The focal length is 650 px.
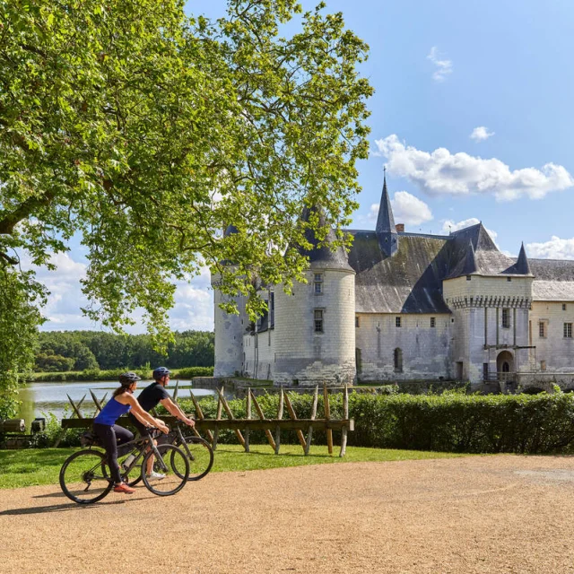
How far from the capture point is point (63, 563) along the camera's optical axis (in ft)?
17.5

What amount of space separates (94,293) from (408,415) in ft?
25.5

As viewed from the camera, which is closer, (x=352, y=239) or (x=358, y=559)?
(x=358, y=559)

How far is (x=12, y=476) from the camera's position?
10.1 meters

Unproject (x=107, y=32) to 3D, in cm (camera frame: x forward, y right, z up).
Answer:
(1074, -297, 420)

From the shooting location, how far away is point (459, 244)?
47.6m

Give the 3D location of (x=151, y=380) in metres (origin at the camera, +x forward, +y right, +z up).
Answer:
(77.12, -16.10, -11.11)

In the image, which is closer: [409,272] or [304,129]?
[304,129]

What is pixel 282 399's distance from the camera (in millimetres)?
13281

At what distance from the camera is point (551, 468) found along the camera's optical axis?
1053 cm

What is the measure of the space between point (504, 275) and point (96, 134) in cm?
3917

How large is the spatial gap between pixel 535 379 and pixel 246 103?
3320cm

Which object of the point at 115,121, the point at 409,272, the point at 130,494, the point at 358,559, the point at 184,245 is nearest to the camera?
the point at 358,559

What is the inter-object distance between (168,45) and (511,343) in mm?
37542

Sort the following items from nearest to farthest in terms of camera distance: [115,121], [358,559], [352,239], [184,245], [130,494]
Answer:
[358,559] < [130,494] < [115,121] < [184,245] < [352,239]

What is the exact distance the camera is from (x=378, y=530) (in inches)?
246

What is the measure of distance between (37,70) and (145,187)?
3.18 metres

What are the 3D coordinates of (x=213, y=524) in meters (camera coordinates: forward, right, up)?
(6.54, -0.74, -2.38)

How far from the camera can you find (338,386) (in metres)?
36.0

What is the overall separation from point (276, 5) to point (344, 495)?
12125 millimetres

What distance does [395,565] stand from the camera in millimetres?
5227

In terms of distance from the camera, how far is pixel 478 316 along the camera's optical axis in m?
43.7
